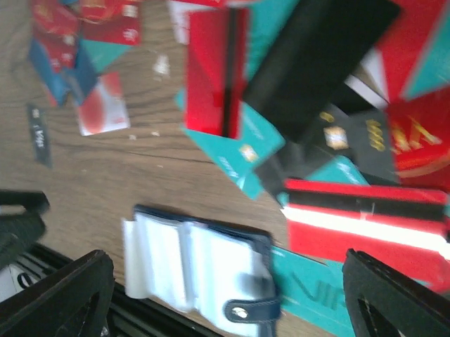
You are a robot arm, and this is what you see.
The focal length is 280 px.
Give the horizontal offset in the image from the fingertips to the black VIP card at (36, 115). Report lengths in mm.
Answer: 258 mm to the left, roughly.
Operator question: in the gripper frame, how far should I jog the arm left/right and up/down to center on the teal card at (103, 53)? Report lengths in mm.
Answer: The gripper should go 119 mm to the left and 62 mm up.
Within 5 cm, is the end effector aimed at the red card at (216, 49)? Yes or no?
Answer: No.
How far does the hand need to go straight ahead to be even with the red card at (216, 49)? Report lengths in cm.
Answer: Something like 13.7 cm.
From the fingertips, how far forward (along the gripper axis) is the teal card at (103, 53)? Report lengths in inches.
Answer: Estimated 8.2 in.
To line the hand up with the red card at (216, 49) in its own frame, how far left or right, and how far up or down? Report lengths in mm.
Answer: To center the red card at (216, 49) on the tool axis, the gripper moves 9 mm to the left and 66 mm up.
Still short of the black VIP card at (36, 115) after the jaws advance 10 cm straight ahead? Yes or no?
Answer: Yes.
